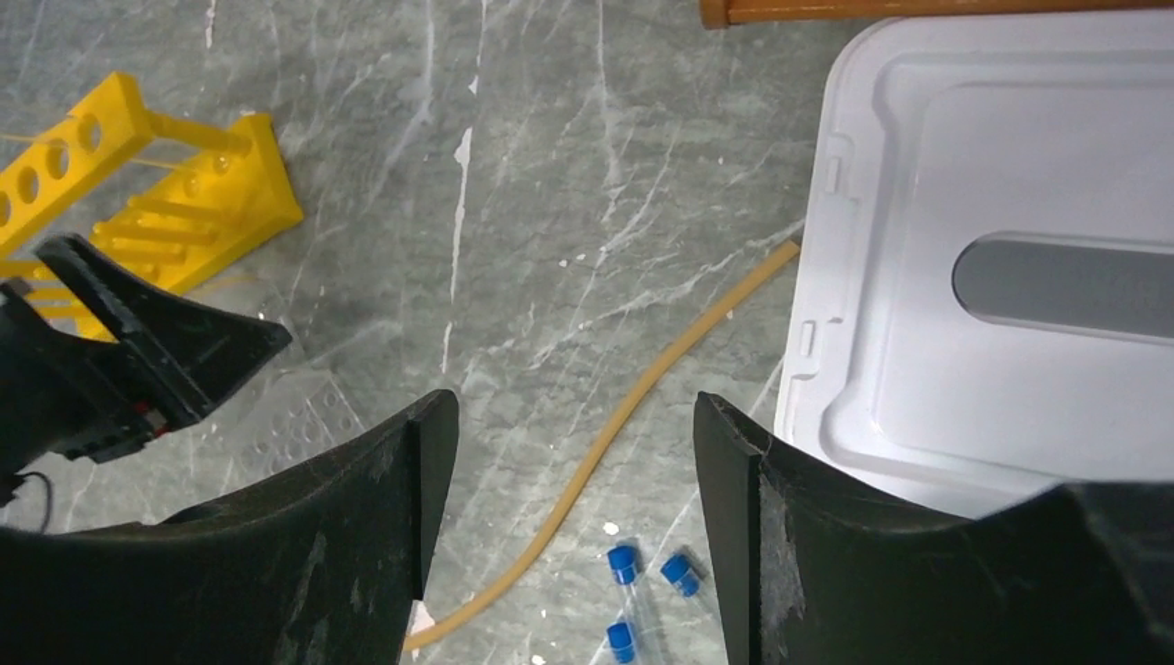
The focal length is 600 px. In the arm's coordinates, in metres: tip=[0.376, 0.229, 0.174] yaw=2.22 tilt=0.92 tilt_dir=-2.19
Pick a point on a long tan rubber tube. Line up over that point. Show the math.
Long tan rubber tube: pixel (780, 256)
Going straight down, the gripper lands at: (708, 365)
Gap right in the image ~ 0.035 m
Gap up in the image ~ 0.051 m
Image right, in the arm's axes = (cos(yaw), sin(yaw)) = (cos(2.22), sin(2.22)) = (-0.605, 0.797)
Image up, in the arm's axes = (-sin(yaw), cos(yaw)) = (-0.797, -0.605)
Move = gap right * image right + gap up * image up = 0.035 * (-0.605, 0.797) + 0.051 * (-0.797, -0.605) = (-0.062, -0.003) m
Goal = tip + move = (0.376, 0.229) + (-0.062, -0.003) = (0.314, 0.226) m
Length of the move = sqrt((-0.062)**2 + (-0.003)**2) = 0.062 m
Lined up before the move (within 0.02 m)? 0.062 >= 0.02, so no
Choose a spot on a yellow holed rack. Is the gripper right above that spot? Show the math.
Yellow holed rack: pixel (222, 204)
Going straight down, the gripper lands at: (708, 365)
Gap right in the image ~ -0.324 m
Gap up in the image ~ 0.100 m
Image right, in the arm's axes = (cos(yaw), sin(yaw)) = (cos(2.22), sin(2.22)) = (-0.605, 0.797)
Image up, in the arm's axes = (-sin(yaw), cos(yaw)) = (-0.797, -0.605)
Move = gap right * image right + gap up * image up = -0.324 * (-0.605, 0.797) + 0.100 * (-0.797, -0.605) = (0.116, -0.319) m
Goal = tip + move = (0.376, 0.229) + (0.116, -0.319) = (0.492, -0.090) m
Length of the move = sqrt(0.116**2 + (-0.319)**2) = 0.339 m
Lined up (within 0.02 m)? 0.339 >= 0.02, so no
